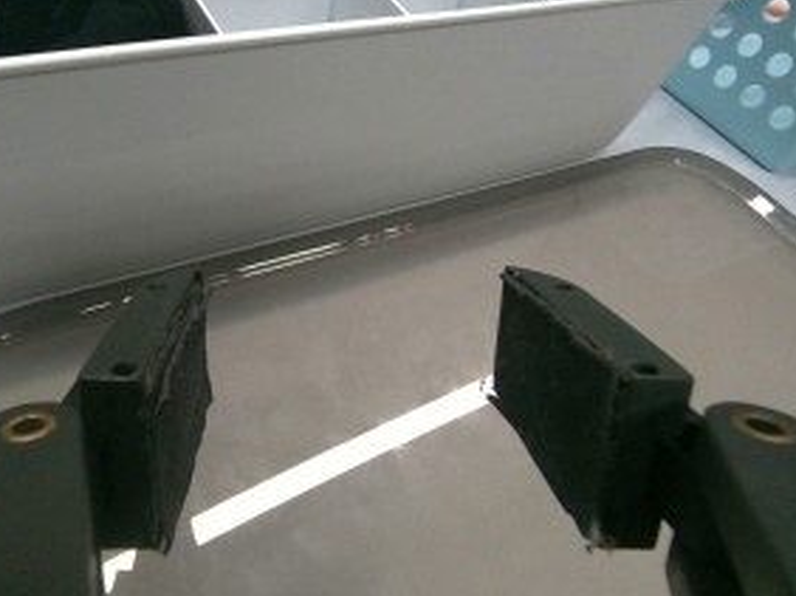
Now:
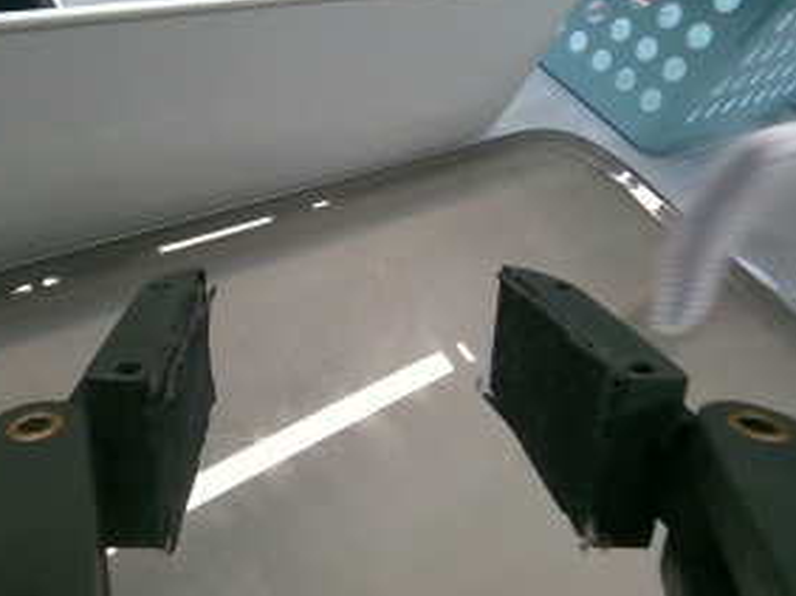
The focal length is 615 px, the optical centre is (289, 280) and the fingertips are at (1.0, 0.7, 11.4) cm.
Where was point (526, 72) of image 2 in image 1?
[648, 91]
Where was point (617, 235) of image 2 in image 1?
[734, 256]
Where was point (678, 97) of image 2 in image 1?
out of view
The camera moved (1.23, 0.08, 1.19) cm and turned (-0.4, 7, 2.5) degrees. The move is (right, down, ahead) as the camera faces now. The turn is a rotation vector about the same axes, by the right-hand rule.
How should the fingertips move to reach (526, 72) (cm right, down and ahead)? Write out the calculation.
In image 1: (648, 91)
Lens distortion: small, but the shift is too small to rely on once the turn is undone
Depth by eye ≈ 22.5 cm
Right of the camera = (x - centre x) · depth / focal length = (526 - 289) · 22.5 / 615 = 8.7 cm
Down from the camera = (y - centre y) · depth / focal length = (72 - 280) · 22.5 / 615 = -7.6 cm
From the fingertips = (right, down, depth) - fingertips = (8.7, -7.6, 22.5) - (1.0, 0.7, 11.4) = (7.7, -8.3, 11.1) cm
Between the fingers? no
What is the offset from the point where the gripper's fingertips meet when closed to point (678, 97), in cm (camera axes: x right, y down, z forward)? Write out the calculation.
In image 1: out of view, so can't triangulate
Depth by eye ≈ 25.7 cm
Right of the camera ≈ 16.5 cm
Down from the camera ≈ -7.7 cm
From the fingertips = (right, down, depth) - fingertips = (16.5, -7.7, 25.7) - (1.0, 0.7, 11.4) = (15.5, -8.4, 14.3) cm
Between the fingers? no
